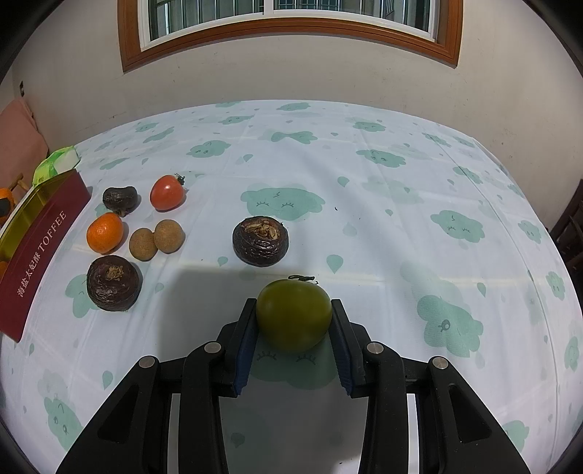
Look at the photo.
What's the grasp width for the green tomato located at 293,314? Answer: 3.6 centimetres
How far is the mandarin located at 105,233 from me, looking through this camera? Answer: 13.9 centimetres
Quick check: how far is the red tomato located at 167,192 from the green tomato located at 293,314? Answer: 15.6 centimetres
